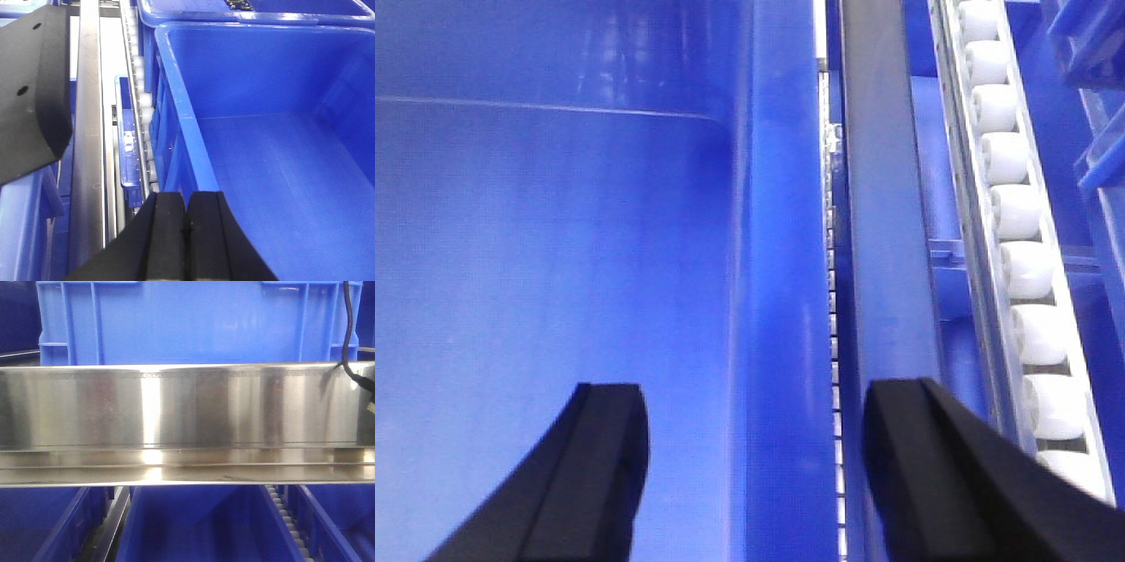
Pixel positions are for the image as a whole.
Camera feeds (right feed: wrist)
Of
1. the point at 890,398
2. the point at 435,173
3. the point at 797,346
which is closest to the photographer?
the point at 890,398

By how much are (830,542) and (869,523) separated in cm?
5.5

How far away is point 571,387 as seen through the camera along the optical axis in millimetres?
264

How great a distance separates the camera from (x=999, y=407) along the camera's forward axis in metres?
0.31

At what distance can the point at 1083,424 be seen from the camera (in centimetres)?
28.2

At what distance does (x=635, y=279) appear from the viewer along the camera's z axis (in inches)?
11.26

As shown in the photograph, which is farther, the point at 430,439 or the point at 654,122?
the point at 654,122

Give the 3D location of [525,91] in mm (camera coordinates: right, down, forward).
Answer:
(-117, -90, 306)

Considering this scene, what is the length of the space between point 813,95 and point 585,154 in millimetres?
150

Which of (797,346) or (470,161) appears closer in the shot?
(797,346)

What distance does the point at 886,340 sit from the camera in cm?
24.3

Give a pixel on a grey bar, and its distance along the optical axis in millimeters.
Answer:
(881,174), 278 millimeters

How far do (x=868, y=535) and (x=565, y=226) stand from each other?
0.20 metres

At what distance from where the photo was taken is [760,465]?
0.18 meters

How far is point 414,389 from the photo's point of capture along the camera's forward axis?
0.26 m

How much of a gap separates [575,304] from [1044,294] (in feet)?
0.80

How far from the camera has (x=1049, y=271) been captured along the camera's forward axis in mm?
317

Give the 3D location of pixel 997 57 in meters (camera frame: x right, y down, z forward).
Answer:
(0.161, -0.134, 0.380)
